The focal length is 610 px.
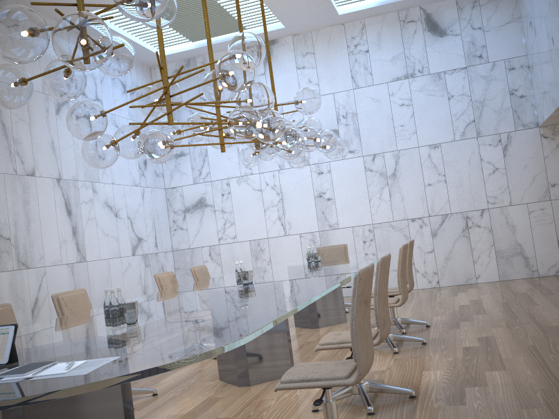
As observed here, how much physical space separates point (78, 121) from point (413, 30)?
8202 mm

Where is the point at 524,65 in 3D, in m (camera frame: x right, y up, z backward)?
(4.16, 2.46, -10.49)

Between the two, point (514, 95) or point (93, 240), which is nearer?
point (93, 240)

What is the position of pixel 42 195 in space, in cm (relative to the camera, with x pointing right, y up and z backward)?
(-331, 19, -852)

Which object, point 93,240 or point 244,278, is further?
point 93,240

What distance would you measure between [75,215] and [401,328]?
17.0ft

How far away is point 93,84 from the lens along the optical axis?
10.2 meters

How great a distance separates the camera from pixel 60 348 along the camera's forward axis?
9.29ft

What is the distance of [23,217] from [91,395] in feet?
19.6

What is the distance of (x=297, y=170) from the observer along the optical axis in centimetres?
1155

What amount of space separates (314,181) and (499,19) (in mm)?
4275

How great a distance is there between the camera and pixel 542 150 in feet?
34.1

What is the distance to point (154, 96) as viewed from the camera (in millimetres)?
5069

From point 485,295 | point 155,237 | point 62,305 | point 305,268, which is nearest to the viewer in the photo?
point 62,305

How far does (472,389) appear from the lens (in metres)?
4.28

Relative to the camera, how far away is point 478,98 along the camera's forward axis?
35.1 feet

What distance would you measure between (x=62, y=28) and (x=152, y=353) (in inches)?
61.2

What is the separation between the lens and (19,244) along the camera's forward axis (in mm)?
7916

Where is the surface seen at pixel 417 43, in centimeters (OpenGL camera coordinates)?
(246, 297, -1098)

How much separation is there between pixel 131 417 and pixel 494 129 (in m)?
9.23

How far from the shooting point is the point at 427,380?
184 inches

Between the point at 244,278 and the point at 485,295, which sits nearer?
the point at 244,278

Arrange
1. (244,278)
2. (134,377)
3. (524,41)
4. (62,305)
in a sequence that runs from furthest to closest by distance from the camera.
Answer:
(524,41)
(244,278)
(62,305)
(134,377)
